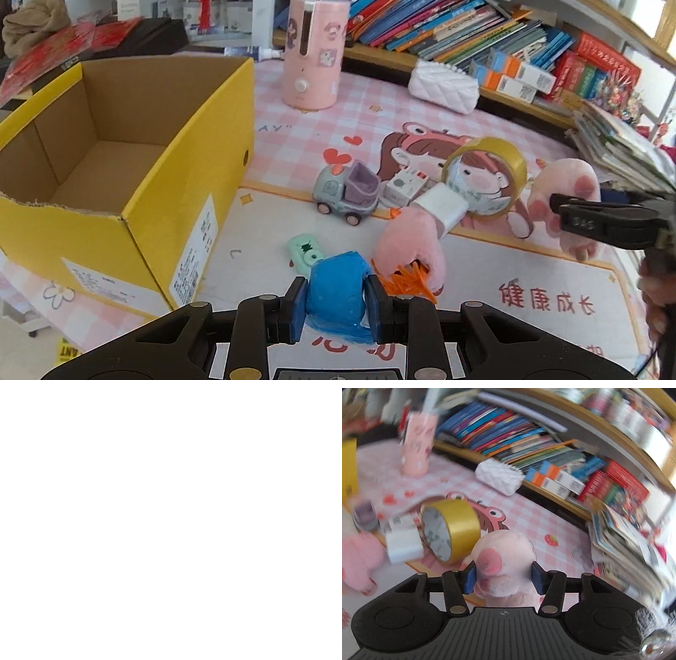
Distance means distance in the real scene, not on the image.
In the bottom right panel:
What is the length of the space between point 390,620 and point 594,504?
24.97 inches

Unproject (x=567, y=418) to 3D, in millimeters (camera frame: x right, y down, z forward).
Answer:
(234, -396, 433)

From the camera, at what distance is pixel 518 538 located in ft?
0.435

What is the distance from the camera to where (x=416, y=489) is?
12.10 inches

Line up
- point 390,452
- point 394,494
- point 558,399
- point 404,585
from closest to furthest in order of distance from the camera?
point 404,585 → point 394,494 → point 558,399 → point 390,452

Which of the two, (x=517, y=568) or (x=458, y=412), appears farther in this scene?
(x=458, y=412)

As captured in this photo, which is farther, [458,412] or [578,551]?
[458,412]

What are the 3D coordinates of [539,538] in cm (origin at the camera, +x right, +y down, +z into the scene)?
(7.9, 2.6, 33.9)

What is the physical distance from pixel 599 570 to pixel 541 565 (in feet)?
0.524

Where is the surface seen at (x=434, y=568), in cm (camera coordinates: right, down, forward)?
(-9.5, 5.7, 19.6)

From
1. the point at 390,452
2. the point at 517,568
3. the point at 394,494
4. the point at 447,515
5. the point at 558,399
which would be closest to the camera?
the point at 517,568

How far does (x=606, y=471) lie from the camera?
1.428 ft

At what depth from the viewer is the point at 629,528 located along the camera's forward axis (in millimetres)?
294

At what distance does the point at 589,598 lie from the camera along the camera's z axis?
0.060m

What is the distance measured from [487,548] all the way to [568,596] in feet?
0.658

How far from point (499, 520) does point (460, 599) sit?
0.275 meters

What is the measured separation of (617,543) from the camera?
10.30 inches

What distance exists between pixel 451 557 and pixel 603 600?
0.157 metres

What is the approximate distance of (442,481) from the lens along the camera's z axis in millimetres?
370

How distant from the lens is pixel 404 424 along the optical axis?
45.8cm

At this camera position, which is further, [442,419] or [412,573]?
[442,419]

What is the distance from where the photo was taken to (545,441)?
1.475 feet

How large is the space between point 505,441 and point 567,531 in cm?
36.0
